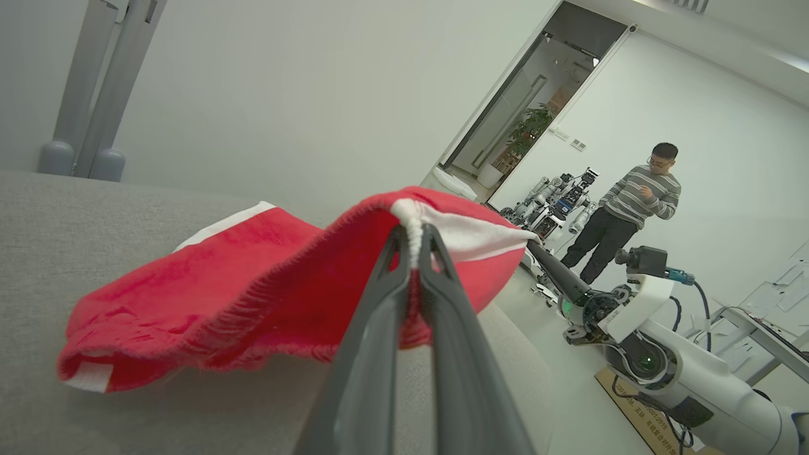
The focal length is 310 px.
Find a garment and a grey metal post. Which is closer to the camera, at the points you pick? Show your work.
Garment: at (624, 203), depth ≈ 235.1 cm
Grey metal post: at (66, 139), depth ≈ 46.8 cm
Depths: 46.8 < 235.1
Closer: grey metal post
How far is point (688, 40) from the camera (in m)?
2.45
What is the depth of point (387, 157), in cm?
101.1
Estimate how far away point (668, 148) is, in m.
2.17
